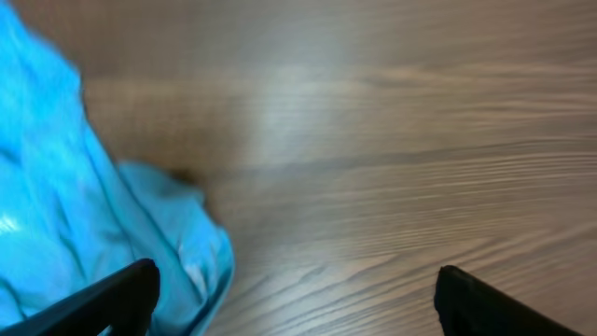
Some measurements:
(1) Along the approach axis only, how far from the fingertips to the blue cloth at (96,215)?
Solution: 11.1 cm.
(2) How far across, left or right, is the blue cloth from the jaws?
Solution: 14.8 cm to the left.
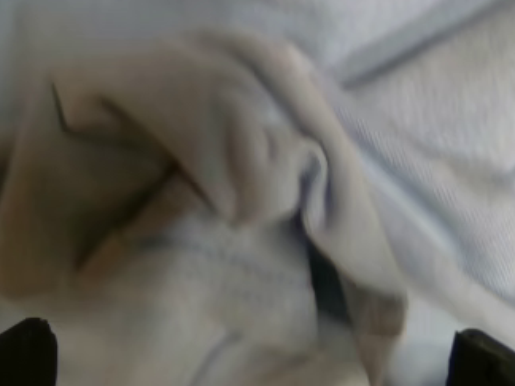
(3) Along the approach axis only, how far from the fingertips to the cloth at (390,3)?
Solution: 7.2 cm.
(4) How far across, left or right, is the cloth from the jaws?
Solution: 3.7 cm to the right.
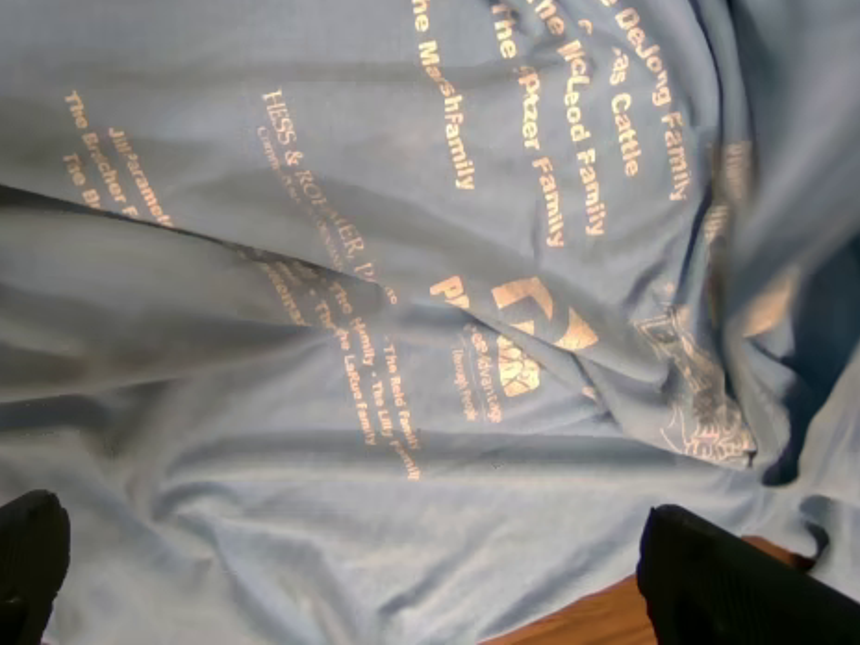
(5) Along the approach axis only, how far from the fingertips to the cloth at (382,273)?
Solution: 15.1 cm.
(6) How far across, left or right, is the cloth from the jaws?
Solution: 1.0 cm to the right.
